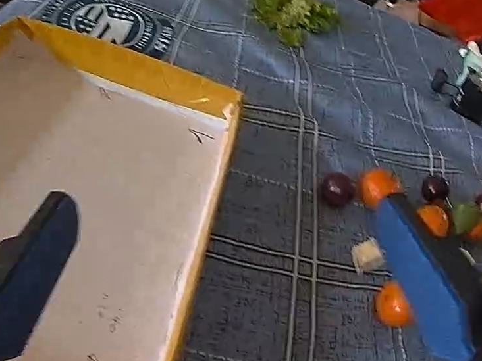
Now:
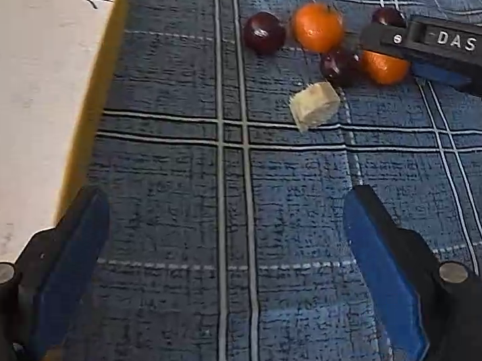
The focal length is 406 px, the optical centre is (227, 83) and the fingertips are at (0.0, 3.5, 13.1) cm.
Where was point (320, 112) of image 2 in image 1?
[375, 260]
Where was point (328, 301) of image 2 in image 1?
out of view
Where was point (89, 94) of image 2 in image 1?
[212, 224]
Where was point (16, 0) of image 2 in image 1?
[128, 116]
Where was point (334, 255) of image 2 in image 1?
out of view
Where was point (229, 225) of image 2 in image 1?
[296, 338]
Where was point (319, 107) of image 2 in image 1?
[376, 257]
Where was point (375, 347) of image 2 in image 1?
out of view
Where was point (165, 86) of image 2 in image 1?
[254, 221]
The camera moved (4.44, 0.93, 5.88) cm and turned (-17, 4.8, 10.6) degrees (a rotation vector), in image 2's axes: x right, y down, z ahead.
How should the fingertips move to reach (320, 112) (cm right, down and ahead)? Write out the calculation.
Same point in image 1: (375, 260)
Lens distortion: too large to triangulate
Depth by eye ≈ 23.0 cm
Right of the camera = (x - centre x) · depth / focal length = (320 - 227) · 23.0 / 406 = 5.3 cm
Down from the camera = (y - centre y) · depth / focal length = (112 - 83) · 23.0 / 406 = 1.6 cm
From the fingertips = (right, down, depth) - fingertips = (5.3, 1.6, 23.0) - (0.0, 3.5, 13.1) = (5.3, -1.9, 9.9) cm
Would the fingertips close on that exact spot? no
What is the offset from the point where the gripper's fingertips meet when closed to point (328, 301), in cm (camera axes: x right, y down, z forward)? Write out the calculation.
Same point in image 1: out of view, so can't triangulate
Depth by eye ≈ 17.3 cm
Right of the camera ≈ 4.9 cm
Down from the camera ≈ 10.7 cm
From the fingertips = (right, down, depth) - fingertips = (4.9, 10.7, 17.3) - (0.0, 3.5, 13.1) = (4.9, 7.2, 4.2) cm
Would the fingertips close on that exact spot? no
